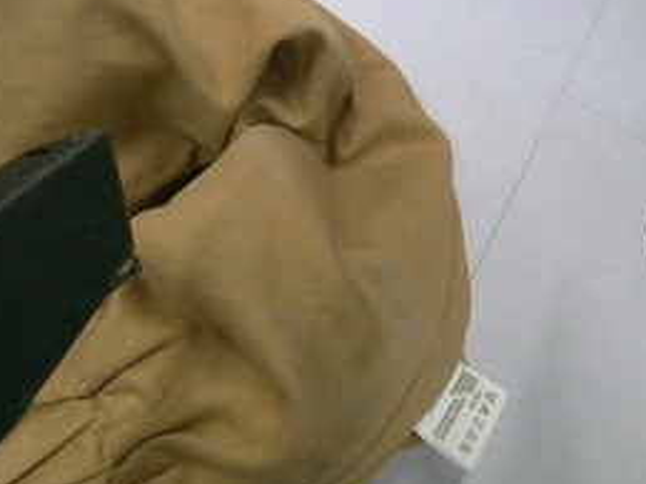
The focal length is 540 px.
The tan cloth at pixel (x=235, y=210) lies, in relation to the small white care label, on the left side of it in the image.
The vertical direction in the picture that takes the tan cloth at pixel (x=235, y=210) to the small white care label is down.
